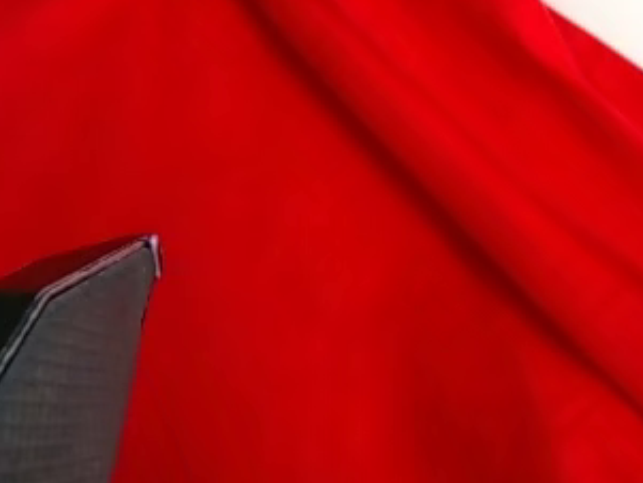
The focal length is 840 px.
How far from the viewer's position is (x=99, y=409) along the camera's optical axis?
87mm

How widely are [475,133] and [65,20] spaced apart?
0.318 feet

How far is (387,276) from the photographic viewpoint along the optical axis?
161 mm

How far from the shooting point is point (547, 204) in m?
0.162

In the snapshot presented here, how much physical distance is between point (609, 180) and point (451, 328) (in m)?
0.046

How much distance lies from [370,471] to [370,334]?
0.085 ft

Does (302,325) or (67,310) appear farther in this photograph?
(302,325)

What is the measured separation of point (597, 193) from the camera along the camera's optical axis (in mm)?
163

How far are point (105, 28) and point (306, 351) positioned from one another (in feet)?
0.308

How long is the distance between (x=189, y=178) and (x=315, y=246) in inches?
1.21

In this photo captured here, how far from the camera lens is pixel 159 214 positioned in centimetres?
16.9

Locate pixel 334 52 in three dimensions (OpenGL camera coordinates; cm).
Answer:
(0.3, 4.2, -18.6)

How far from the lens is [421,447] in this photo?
13.9 centimetres

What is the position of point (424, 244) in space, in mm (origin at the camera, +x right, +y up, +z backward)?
(21, -1, -166)

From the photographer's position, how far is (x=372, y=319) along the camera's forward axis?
0.155 m

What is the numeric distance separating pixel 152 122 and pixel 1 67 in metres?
0.036

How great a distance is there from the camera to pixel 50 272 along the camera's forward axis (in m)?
0.087

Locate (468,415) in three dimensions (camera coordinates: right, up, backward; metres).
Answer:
(0.025, -0.029, -0.142)

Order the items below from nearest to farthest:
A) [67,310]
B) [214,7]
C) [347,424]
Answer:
[67,310], [347,424], [214,7]

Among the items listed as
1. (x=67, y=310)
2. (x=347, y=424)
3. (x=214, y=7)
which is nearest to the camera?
(x=67, y=310)

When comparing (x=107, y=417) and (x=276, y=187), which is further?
(x=276, y=187)

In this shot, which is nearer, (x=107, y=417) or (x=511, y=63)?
(x=107, y=417)

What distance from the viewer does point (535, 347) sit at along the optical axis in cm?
14.8
